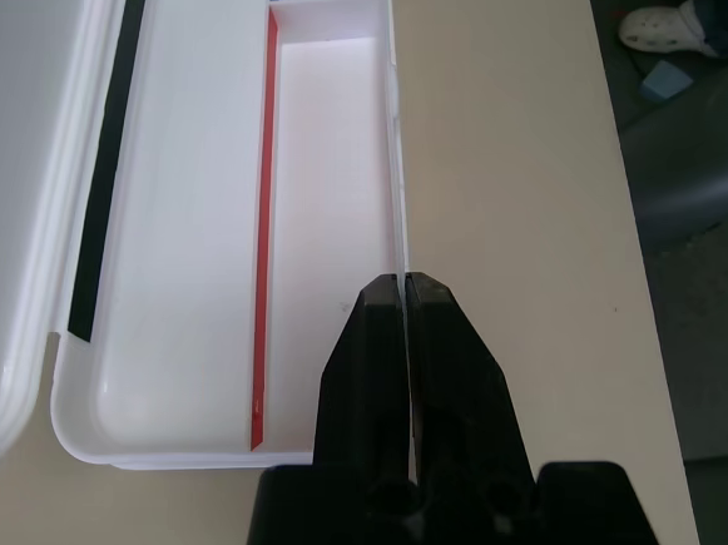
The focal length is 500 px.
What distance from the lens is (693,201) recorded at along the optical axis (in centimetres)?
30.5

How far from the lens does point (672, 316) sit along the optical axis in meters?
0.81

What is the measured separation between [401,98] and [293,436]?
0.10m

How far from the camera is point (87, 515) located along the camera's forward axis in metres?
0.11

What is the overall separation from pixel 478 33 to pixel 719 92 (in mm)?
208

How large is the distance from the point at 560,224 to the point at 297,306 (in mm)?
71

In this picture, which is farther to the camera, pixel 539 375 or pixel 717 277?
pixel 717 277

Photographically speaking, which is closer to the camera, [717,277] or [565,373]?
[565,373]

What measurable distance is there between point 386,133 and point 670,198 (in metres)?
0.25

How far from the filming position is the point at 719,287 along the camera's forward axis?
0.81m

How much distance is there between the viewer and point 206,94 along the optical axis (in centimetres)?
14.5

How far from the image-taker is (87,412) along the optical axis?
4.23 inches

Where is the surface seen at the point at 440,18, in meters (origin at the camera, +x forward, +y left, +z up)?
(0.165, -0.026, 0.085)

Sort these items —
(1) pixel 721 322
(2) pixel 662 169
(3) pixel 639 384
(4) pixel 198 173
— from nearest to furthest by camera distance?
1. (3) pixel 639 384
2. (4) pixel 198 173
3. (2) pixel 662 169
4. (1) pixel 721 322

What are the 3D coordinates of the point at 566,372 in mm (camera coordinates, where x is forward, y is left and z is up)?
(113, -46, -23)

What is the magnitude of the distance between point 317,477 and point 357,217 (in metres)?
0.08

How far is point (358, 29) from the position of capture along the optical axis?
161 mm

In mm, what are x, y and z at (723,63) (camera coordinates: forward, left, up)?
(935, -684, 399)

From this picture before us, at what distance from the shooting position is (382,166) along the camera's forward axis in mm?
142

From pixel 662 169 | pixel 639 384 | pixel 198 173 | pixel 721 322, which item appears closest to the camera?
pixel 639 384

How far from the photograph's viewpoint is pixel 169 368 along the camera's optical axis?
11.1 centimetres

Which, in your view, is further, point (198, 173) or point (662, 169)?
point (662, 169)

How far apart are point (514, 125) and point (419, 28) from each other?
0.167 ft
